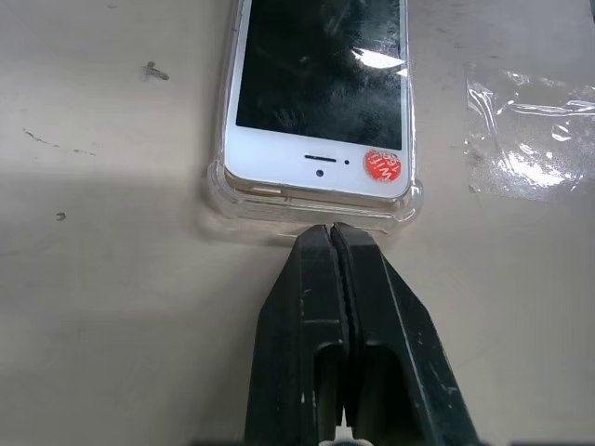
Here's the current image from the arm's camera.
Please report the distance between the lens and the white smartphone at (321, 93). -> 10.6 centimetres
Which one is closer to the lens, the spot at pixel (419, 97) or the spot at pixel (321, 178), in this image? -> the spot at pixel (321, 178)
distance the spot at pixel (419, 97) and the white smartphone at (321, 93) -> 4.1 centimetres
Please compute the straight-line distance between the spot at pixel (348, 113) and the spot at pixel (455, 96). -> 4.9 centimetres
